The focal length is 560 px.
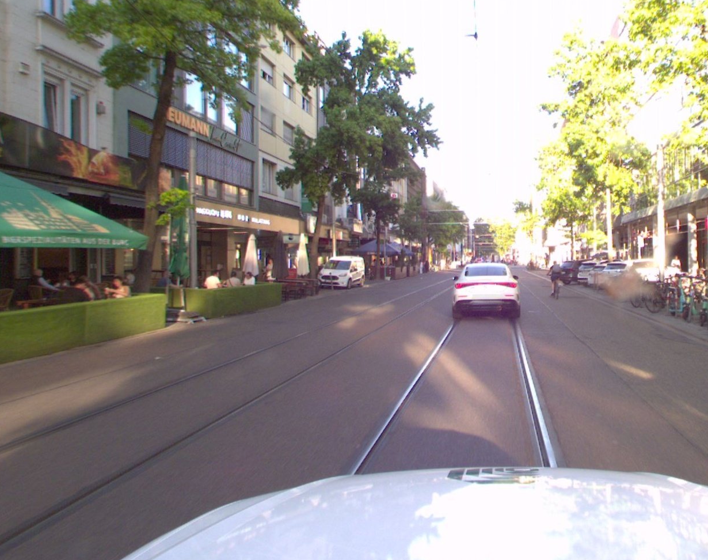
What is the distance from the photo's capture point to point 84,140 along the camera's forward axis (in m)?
20.9

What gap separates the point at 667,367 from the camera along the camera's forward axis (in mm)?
7233

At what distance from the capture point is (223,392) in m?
7.24

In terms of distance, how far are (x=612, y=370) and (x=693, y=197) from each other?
66.8ft

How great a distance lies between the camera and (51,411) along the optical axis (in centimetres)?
693

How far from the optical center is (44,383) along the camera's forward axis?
8.51 metres

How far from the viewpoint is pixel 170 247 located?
18869mm

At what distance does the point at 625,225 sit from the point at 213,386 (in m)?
40.3

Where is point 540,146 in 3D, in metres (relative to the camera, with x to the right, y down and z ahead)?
(14.62, -10.29, 40.94)

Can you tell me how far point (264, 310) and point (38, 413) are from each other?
13265 millimetres

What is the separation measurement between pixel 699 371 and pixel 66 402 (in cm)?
782

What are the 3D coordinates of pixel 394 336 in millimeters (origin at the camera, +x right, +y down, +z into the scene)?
(935, 1123, 11546)

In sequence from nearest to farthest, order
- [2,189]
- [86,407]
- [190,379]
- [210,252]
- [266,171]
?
[86,407]
[190,379]
[2,189]
[210,252]
[266,171]

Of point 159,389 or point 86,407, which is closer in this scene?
point 86,407

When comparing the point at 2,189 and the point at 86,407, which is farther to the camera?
the point at 2,189

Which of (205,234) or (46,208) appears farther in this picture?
(205,234)

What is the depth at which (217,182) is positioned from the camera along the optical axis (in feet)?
95.8

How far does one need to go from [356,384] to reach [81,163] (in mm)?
13053

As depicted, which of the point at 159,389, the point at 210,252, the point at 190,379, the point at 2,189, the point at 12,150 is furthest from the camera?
the point at 210,252

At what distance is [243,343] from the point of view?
11.5 m

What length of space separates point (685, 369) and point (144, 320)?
38.8 feet

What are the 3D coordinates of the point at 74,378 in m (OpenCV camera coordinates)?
(-3.59, 1.29, 8.76)

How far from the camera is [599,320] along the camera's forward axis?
13379mm
